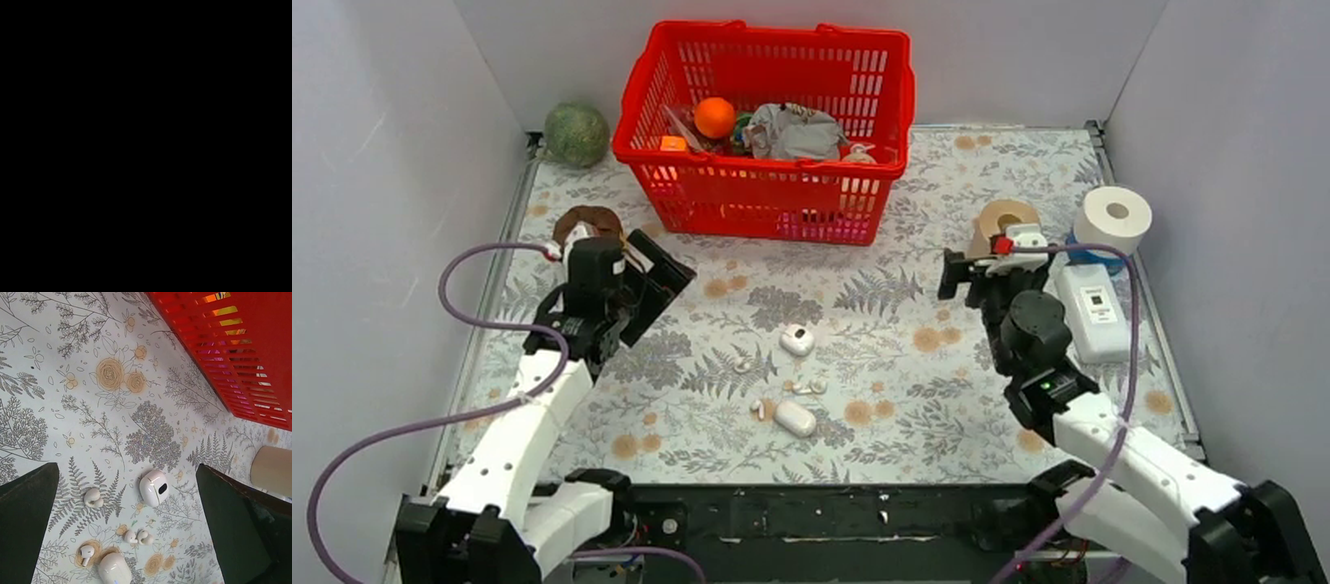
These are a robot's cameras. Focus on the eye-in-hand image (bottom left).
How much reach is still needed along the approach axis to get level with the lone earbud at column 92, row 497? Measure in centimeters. Around 5.5 centimeters.
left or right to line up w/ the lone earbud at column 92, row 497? Left.
